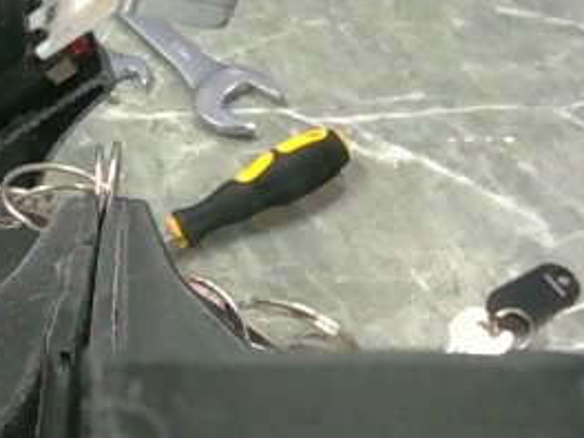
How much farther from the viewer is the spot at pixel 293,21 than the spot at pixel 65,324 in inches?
Approximately 19.6 inches
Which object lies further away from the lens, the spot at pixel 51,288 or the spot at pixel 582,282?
The spot at pixel 582,282
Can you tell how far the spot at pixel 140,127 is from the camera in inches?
Approximately 21.4 inches
